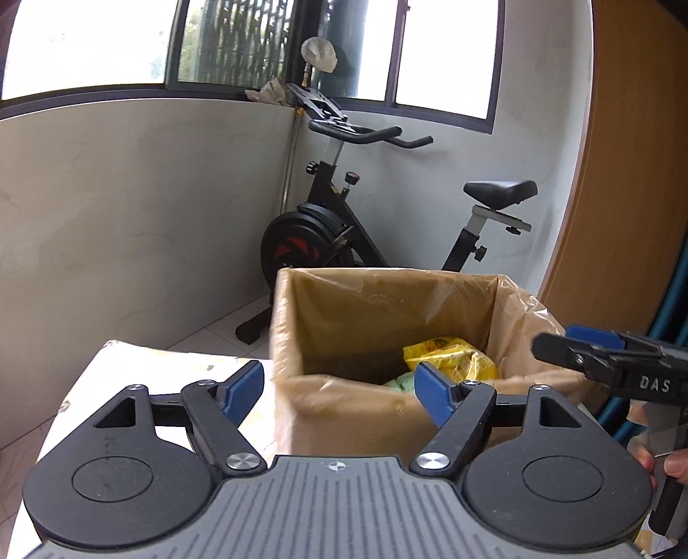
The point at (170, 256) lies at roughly 42.1 inches from the camera.
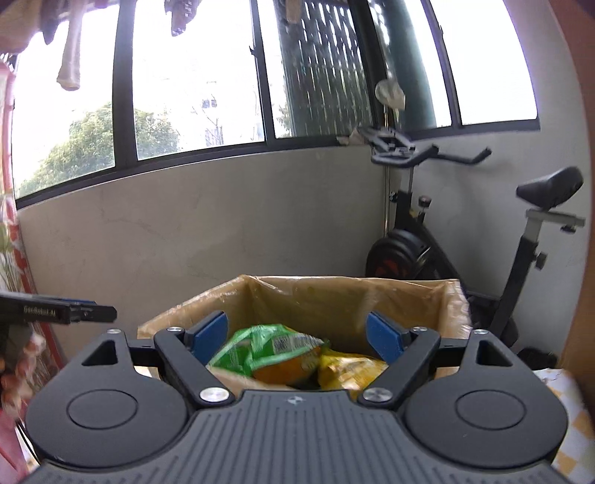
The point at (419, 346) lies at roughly 3.1 inches from the camera.
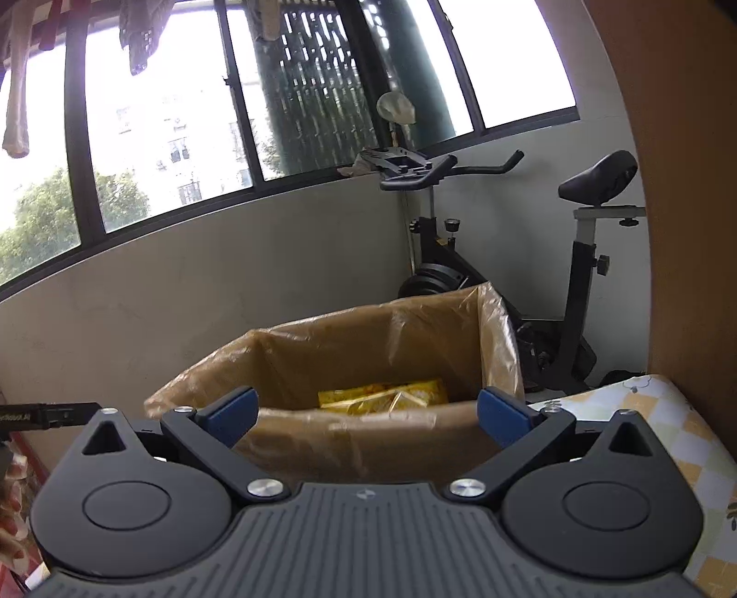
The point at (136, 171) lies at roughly 43.9 inches from the camera.
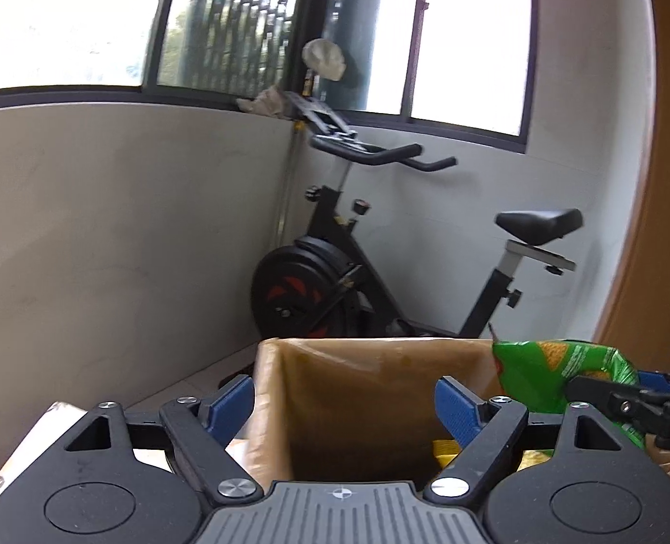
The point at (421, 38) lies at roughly 50.3 inches from the camera.
